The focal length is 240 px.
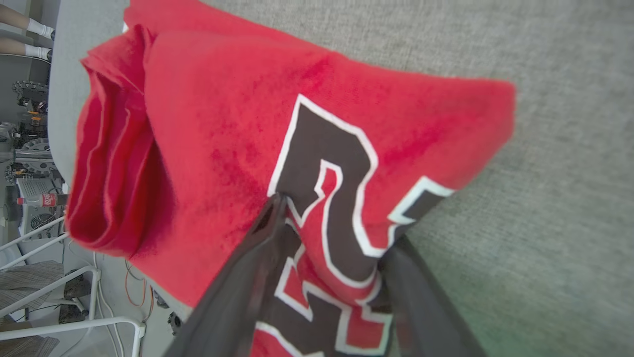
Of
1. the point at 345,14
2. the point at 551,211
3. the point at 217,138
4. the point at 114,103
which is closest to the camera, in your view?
the point at 551,211

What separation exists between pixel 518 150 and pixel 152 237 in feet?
0.59

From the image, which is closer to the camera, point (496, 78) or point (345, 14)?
point (496, 78)

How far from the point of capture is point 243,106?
4.05 inches

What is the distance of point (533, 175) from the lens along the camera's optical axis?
63 millimetres

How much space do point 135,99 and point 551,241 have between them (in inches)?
7.61

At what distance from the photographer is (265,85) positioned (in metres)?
0.10

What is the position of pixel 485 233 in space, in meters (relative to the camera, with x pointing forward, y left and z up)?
(0.071, -0.051, -0.016)

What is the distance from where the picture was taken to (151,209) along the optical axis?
147mm

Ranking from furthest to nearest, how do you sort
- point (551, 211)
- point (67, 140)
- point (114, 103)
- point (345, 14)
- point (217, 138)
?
point (67, 140), point (114, 103), point (217, 138), point (345, 14), point (551, 211)

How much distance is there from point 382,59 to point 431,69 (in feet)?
0.05

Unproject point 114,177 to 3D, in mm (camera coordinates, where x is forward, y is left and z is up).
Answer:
(135, 113, 0)

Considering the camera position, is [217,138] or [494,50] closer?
[494,50]

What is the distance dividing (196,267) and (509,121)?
0.482 ft

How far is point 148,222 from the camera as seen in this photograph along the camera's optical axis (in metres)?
0.15

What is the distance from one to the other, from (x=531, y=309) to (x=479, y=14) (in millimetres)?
84

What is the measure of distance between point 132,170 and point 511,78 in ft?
0.58

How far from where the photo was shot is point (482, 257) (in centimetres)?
7.2

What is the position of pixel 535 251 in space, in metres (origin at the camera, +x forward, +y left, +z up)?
(0.064, -0.060, -0.020)

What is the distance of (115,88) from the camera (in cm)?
13.8

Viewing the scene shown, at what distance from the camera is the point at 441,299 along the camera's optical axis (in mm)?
62

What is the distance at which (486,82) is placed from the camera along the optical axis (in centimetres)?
6.3

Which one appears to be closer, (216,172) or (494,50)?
(494,50)
